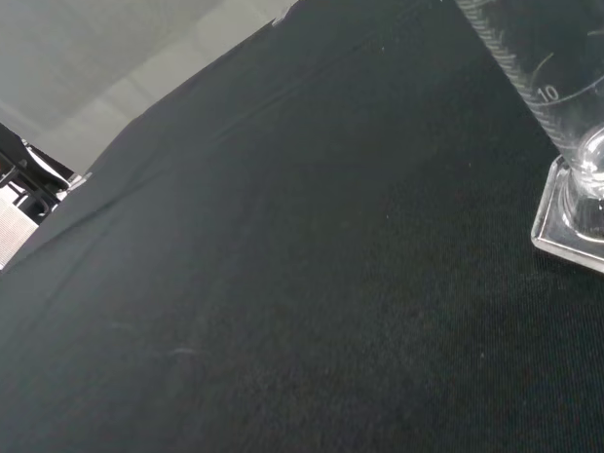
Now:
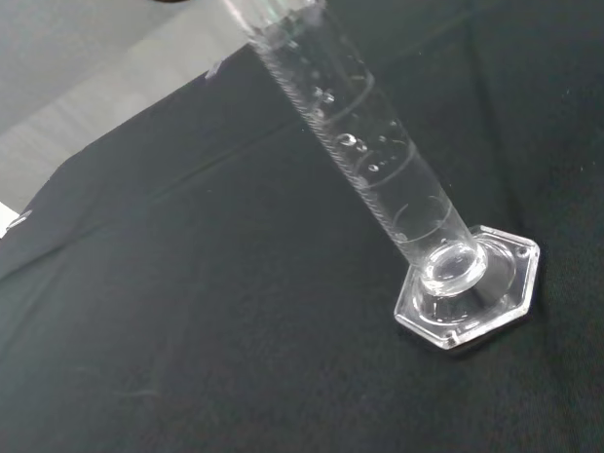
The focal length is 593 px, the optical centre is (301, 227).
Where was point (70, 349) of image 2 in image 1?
[108, 303]
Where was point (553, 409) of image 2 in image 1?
out of view
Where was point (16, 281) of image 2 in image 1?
[67, 238]
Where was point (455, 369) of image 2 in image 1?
out of view
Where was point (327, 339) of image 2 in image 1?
[420, 278]
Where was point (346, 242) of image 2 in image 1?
[444, 156]
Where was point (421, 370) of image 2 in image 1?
[581, 315]
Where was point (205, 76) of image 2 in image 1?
[272, 23]
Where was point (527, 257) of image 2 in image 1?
out of view
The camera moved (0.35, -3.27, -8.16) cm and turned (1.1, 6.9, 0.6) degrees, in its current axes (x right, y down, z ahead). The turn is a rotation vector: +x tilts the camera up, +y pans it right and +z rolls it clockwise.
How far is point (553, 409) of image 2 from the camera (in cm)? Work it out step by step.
Same point in image 1: out of view, so can't triangulate
Depth by eye ≈ 19.3 cm
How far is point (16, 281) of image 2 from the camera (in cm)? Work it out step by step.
Same point in image 1: (67, 238)
Lens distortion: small
Corrected for the turn = (67, 238) rotated by (-1.1, -6.9, -0.6) degrees = (-20, 253)
Parallax in x = -20 − 16 = -36 px
Pixels from centre = -20 − 301 = -321 px
Depth = (focal length × move right − pixels from centre × move ahead) ÷ parallax = (593 × 0.35 − (-321) × (-8.16)) ÷ (-36) = (207.55 − 2619.36) ÷ (-36) = -2411.81 ÷ (-36) = 67.0 cm
